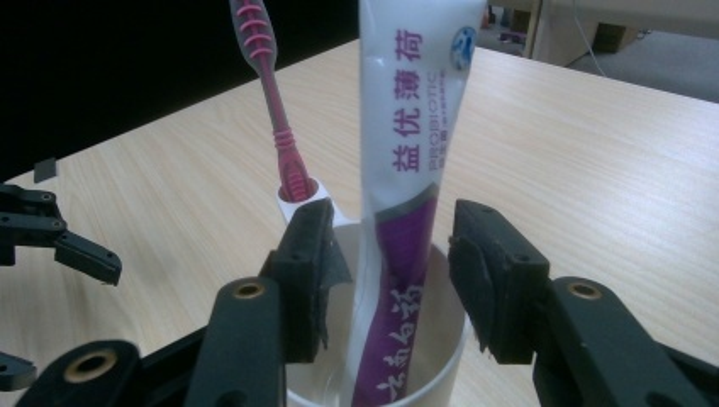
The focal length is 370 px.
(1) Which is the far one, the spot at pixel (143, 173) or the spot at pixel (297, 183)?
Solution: the spot at pixel (143, 173)
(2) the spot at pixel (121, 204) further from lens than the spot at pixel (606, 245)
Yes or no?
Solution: yes
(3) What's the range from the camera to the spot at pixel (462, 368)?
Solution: 0.199 m
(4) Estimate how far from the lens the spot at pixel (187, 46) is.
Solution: 0.511 m
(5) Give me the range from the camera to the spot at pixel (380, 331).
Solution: 0.103 m
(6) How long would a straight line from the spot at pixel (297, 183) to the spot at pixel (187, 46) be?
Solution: 0.459 m
